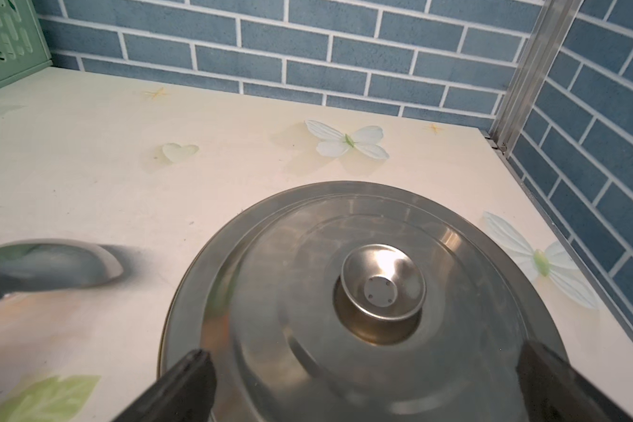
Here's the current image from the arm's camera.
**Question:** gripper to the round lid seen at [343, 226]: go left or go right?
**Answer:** left

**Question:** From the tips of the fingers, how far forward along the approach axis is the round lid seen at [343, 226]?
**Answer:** 157 millimetres

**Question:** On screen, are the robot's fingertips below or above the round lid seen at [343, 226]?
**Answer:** below

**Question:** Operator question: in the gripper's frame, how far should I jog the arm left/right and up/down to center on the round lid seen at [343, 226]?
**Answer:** left: 14 millimetres / down: 65 millimetres

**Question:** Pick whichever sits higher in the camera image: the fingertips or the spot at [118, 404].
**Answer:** the fingertips

